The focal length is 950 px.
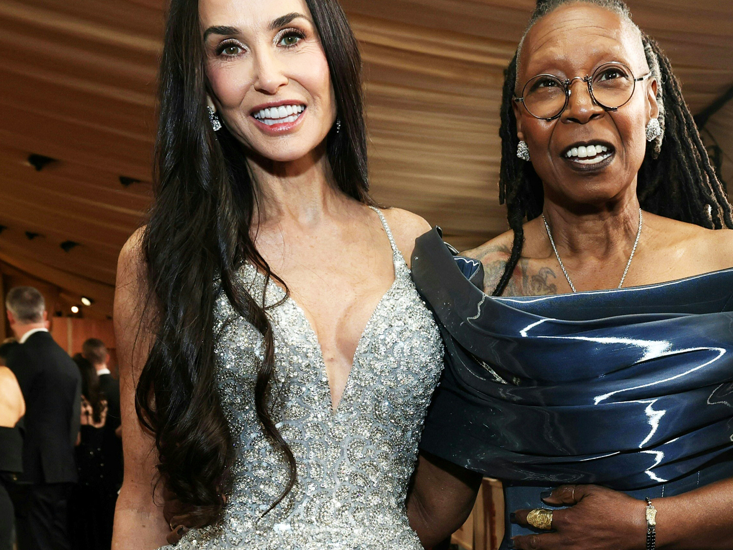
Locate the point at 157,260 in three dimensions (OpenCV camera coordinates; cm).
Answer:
(-34, -2, 161)

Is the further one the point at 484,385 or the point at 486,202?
the point at 486,202

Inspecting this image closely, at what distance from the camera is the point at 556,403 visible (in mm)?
1478

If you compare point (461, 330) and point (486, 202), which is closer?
point (461, 330)

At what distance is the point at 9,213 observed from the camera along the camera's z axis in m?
11.5

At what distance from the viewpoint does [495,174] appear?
6.24 m

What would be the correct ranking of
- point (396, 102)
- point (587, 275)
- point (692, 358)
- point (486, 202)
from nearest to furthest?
point (692, 358), point (587, 275), point (396, 102), point (486, 202)

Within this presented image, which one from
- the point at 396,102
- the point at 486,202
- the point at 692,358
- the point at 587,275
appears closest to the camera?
the point at 692,358

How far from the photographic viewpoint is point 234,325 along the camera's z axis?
158 centimetres

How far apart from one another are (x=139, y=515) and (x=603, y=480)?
0.75 meters

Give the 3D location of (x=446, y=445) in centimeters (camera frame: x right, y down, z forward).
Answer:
(14, 30, 168)

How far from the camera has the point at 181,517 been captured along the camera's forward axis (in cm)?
154

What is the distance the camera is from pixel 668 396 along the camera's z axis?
1.43 metres

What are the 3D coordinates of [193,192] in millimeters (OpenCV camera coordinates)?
(-297, -143, 1671)

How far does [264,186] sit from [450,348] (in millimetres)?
456

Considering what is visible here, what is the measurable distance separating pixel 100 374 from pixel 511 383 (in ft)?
23.5

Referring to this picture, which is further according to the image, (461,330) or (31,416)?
(31,416)

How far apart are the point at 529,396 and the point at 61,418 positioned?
481 centimetres

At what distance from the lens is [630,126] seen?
62.1 inches

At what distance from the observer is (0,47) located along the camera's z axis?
513 cm

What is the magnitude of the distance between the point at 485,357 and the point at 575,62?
52 centimetres

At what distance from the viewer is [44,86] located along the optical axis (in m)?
5.67

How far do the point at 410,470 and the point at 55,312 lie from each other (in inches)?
1033
